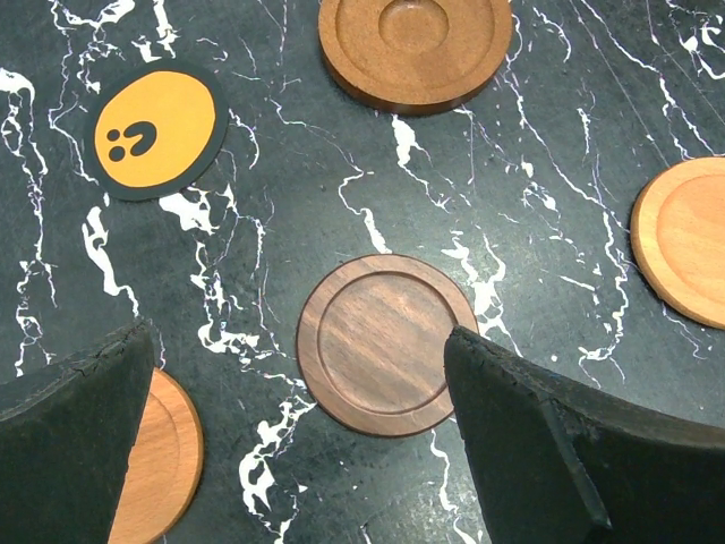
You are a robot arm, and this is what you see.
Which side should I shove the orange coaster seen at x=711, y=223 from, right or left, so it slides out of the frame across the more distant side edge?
right
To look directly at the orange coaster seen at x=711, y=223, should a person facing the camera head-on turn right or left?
left
